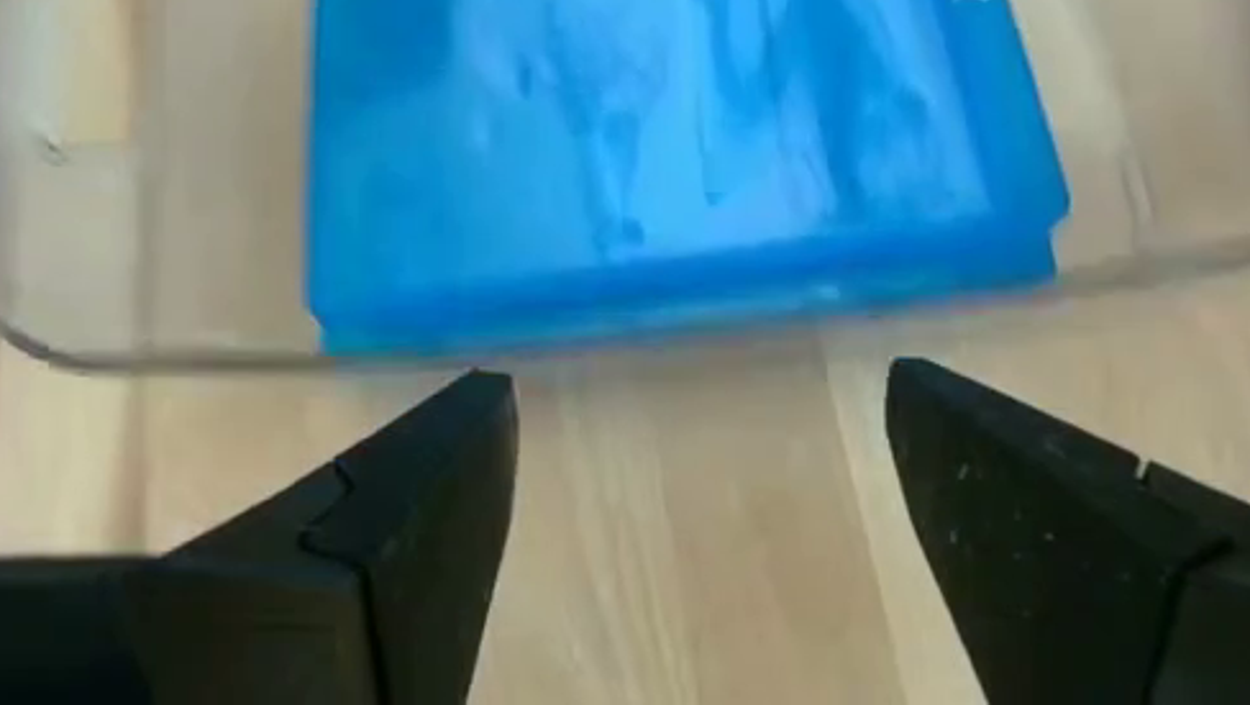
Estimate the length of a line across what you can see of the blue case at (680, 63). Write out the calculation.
True span ≈ 16.6 cm
Edges: (313, 103), (1014, 28)
Apparent span = √((1014 − 313)² + (103 − 28)²) = 705 px
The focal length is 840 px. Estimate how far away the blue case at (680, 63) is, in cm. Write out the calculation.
Depth = focal length × true span / apparent span = 840 × 16.6 / 705 = 19.8 cm
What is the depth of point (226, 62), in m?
0.264
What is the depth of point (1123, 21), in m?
0.234
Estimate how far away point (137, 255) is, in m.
0.247
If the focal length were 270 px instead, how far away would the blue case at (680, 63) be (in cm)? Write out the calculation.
Depth = focal length × true span / apparent span = 270 × 16.6 / 705 = 6.4 cm
